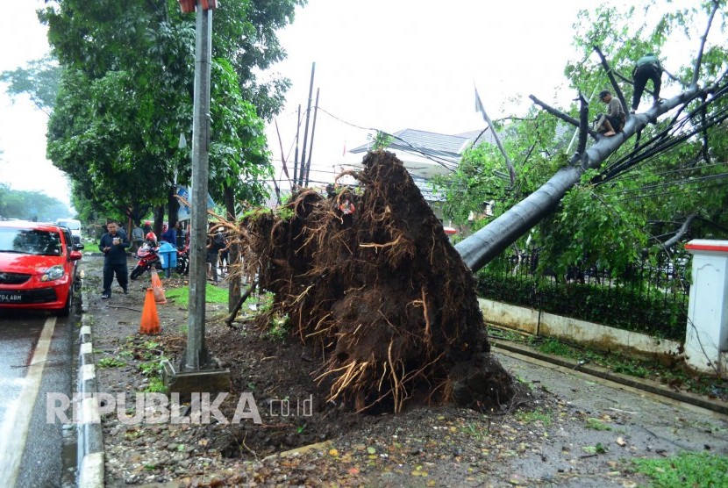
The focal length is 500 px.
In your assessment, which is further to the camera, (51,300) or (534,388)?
(51,300)

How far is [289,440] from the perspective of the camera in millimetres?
4754

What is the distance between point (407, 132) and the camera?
25.6 m

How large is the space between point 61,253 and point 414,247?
8.38 m

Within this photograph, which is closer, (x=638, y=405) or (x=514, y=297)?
(x=638, y=405)

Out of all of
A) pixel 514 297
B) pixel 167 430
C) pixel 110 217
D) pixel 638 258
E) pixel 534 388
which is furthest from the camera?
pixel 110 217

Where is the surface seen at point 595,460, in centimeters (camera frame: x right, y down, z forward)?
(202, 188, 433)

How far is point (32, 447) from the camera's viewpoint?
4441mm

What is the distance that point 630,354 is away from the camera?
8156 millimetres

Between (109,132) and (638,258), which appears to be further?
(109,132)

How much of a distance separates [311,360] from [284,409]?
1.10 meters

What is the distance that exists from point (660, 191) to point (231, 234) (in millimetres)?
8957

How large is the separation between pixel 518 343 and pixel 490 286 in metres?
1.92

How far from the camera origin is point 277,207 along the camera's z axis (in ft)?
24.1

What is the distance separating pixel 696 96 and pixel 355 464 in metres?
10.6

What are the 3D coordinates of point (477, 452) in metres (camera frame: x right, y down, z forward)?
(0.98, 1.79, 4.28)

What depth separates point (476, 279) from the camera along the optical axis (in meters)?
5.59

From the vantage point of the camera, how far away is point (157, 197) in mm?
16078

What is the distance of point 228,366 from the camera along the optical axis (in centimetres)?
637

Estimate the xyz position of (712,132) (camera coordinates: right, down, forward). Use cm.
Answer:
(748, -238, 1066)

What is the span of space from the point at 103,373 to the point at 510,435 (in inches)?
195

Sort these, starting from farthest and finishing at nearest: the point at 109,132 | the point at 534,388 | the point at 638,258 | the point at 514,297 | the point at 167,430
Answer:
the point at 109,132, the point at 514,297, the point at 638,258, the point at 534,388, the point at 167,430

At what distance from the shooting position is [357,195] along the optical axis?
5.93 m
